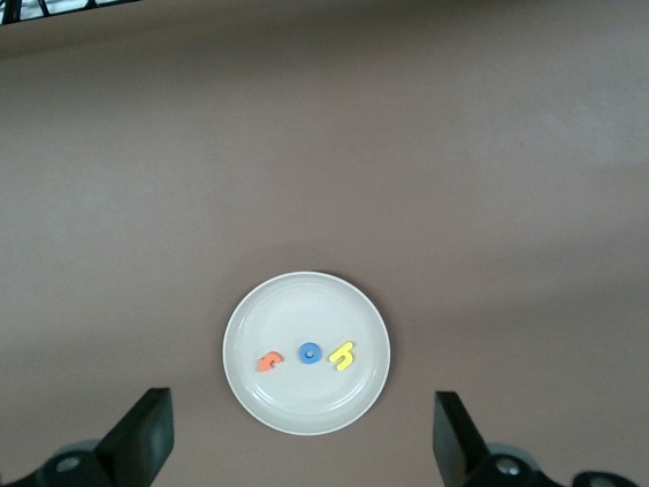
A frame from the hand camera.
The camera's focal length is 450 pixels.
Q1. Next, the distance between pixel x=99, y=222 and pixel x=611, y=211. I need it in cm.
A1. 62.6 cm

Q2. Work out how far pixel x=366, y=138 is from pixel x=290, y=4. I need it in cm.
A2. 18.4 cm

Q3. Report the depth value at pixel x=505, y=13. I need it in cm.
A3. 51.8 cm

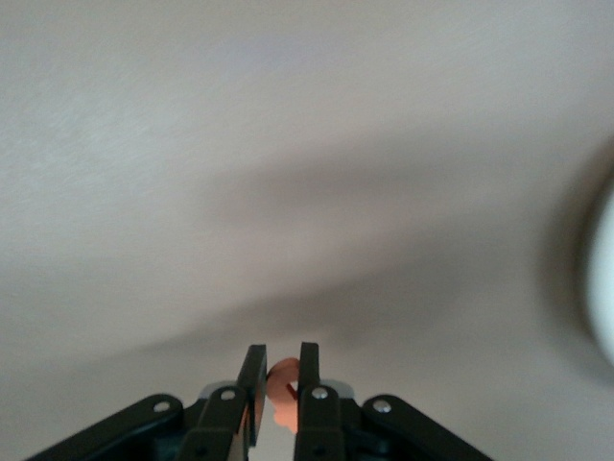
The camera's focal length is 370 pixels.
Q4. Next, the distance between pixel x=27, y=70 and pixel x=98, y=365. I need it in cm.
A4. 16.2 cm

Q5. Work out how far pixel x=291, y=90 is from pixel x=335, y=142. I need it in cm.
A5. 3.6 cm

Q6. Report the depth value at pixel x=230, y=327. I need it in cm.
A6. 21.9 cm

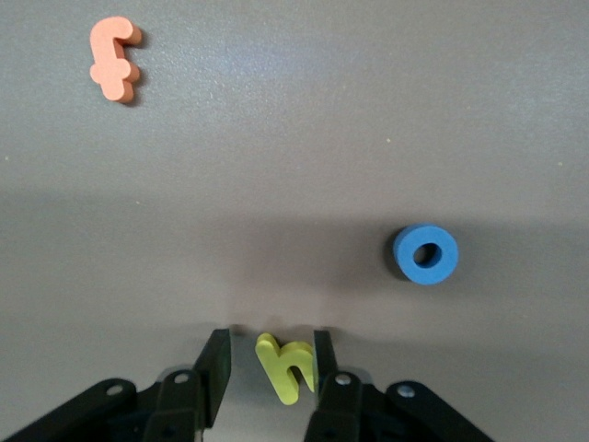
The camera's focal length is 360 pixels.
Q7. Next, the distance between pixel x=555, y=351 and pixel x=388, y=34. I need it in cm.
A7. 15.5 cm

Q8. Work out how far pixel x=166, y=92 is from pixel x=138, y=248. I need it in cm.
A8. 6.9 cm

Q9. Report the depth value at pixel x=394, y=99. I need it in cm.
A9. 14.3 cm

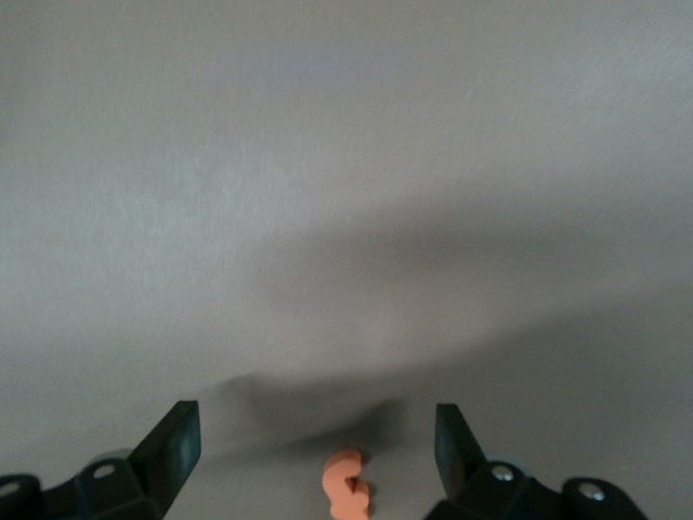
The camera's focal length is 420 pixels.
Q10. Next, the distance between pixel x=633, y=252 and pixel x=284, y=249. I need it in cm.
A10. 13.8 cm

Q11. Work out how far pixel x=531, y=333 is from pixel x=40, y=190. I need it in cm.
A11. 20.7 cm

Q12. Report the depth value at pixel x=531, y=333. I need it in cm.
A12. 16.7 cm

